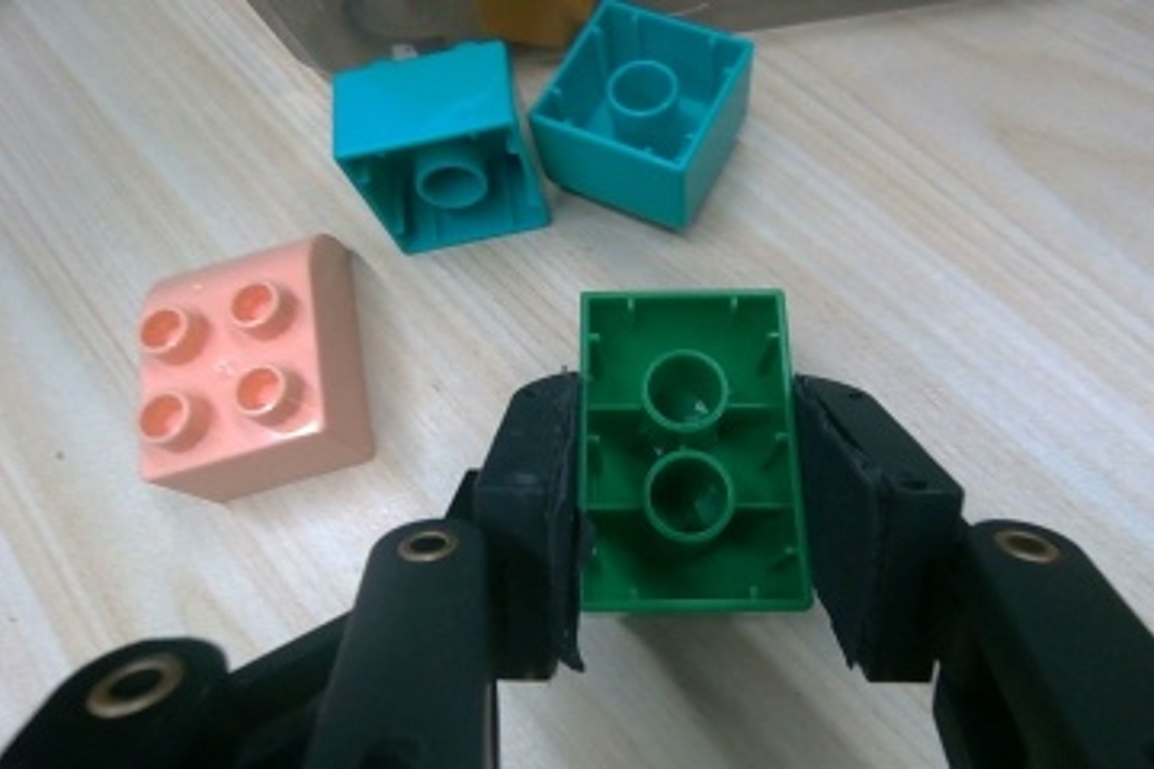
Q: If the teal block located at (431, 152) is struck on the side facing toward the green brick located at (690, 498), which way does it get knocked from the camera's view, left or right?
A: left
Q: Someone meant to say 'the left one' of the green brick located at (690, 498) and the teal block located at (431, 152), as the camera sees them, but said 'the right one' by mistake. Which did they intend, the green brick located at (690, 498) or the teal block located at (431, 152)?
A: the teal block
